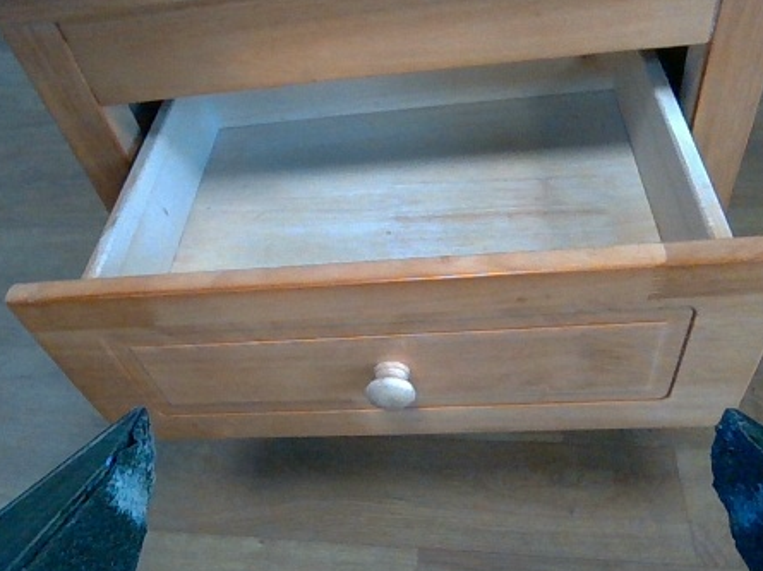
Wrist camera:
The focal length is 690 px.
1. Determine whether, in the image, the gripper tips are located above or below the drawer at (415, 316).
The gripper tips appear below the drawer at (415, 316) in the image.
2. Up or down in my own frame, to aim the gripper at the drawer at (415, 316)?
In the gripper's frame, the vertical direction toward the drawer at (415, 316) is down.
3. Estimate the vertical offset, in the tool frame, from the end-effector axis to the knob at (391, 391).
The gripper's vertical error to the knob at (391, 391), expressed in its own frame, is 15 centimeters down.
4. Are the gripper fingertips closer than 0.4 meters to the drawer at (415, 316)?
Yes
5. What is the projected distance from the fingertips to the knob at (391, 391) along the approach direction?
The remaining forward travel before the fingers are even with the knob at (391, 391) is 19 centimeters.
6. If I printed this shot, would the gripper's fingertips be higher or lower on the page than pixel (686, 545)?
In the shot, the gripper's fingertips appear higher than pixel (686, 545).
